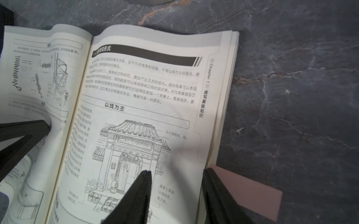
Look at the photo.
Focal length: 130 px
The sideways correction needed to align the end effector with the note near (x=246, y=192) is 5.7 centimetres right.
